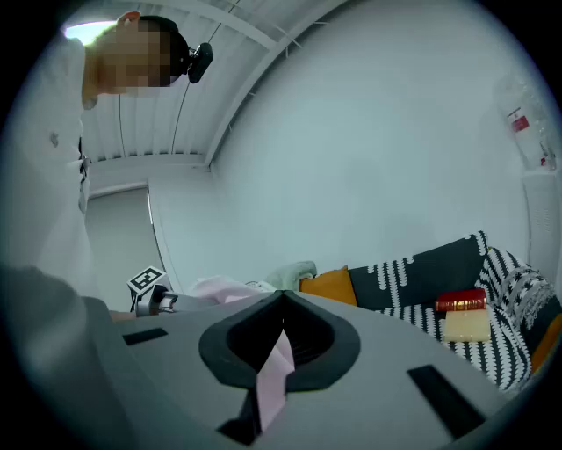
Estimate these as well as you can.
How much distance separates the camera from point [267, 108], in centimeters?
It's 116.7cm away.
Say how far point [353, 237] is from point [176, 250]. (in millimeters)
approx 1871mm
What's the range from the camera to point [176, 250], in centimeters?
Approximately 135.9cm.
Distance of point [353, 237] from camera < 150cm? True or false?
True.
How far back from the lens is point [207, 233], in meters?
1.665m.
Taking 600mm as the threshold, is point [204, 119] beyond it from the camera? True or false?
True.
